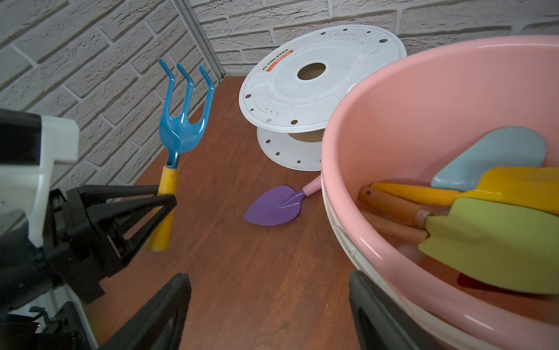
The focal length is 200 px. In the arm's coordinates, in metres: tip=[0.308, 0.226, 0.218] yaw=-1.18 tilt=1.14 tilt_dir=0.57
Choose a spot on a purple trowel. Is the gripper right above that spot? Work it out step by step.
Purple trowel: at (272, 205)
Going straight down, the gripper lands at: (328, 312)
Error right in the image ≈ -0.075 m
Error up in the image ≈ 0.150 m
Image right, in the arm's axes = (cos(yaw), sin(yaw)) = (cos(-1.18), sin(-1.18)) = (0.381, -0.925)
Image up, in the arm's axes = (-sin(yaw), cos(yaw)) = (0.925, 0.381)
Move = error right × image right + error up × image up = -0.075 × (0.381, -0.925) + 0.150 × (0.925, 0.381) = (0.110, 0.127) m
Goal = tip + move = (0.308, 0.226) + (0.110, 0.127) = (0.418, 0.353) m
Length of the move = √(0.110² + 0.127²) = 0.168 m
Lined up (within 0.02 m)? 0.168 ≥ 0.02, so no
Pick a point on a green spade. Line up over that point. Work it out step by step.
Green spade: at (490, 242)
Going straight down, the gripper lands at: (328, 312)
Error right in the image ≈ 0.149 m
Error up in the image ≈ 0.039 m
Image right, in the arm's axes = (cos(yaw), sin(yaw)) = (cos(-1.18), sin(-1.18)) = (0.381, -0.925)
Image up, in the arm's axes = (-sin(yaw), cos(yaw)) = (0.925, 0.381)
Move = error right × image right + error up × image up = 0.149 × (0.381, -0.925) + 0.039 × (0.925, 0.381) = (0.093, -0.123) m
Goal = tip + move = (0.308, 0.226) + (0.093, -0.123) = (0.401, 0.103) m
Length of the move = √(0.093² + (-0.123)²) = 0.154 m
Lined up before the move (within 0.02 m)? 0.154 ≥ 0.02, so no
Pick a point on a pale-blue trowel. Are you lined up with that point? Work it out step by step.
Pale-blue trowel: at (496, 154)
Going straight down, the gripper lands at: (328, 312)
Error right in the image ≈ 0.195 m
Error up in the image ≈ 0.117 m
Image right, in the arm's axes = (cos(yaw), sin(yaw)) = (cos(-1.18), sin(-1.18)) = (0.381, -0.925)
Image up, in the arm's axes = (-sin(yaw), cos(yaw)) = (0.925, 0.381)
Move = error right × image right + error up × image up = 0.195 × (0.381, -0.925) + 0.117 × (0.925, 0.381) = (0.183, -0.136) m
Goal = tip + move = (0.308, 0.226) + (0.183, -0.136) = (0.491, 0.090) m
Length of the move = √(0.183² + (-0.136)²) = 0.228 m
Lined up (within 0.02 m)? 0.228 ≥ 0.02, so no
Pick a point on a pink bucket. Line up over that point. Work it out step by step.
Pink bucket: at (393, 121)
Going straight down, the gripper lands at: (328, 312)
Error right in the image ≈ 0.114 m
Error up in the image ≈ 0.162 m
Image right, in the arm's axes = (cos(yaw), sin(yaw)) = (cos(-1.18), sin(-1.18)) = (0.381, -0.925)
Image up, in the arm's axes = (-sin(yaw), cos(yaw)) = (0.925, 0.381)
Move = error right × image right + error up × image up = 0.114 × (0.381, -0.925) + 0.162 × (0.925, 0.381) = (0.193, -0.044) m
Goal = tip + move = (0.308, 0.226) + (0.193, -0.044) = (0.501, 0.182) m
Length of the move = √(0.193² + (-0.044)²) = 0.198 m
Lined up before the move (within 0.02 m)? 0.198 ≥ 0.02, so no
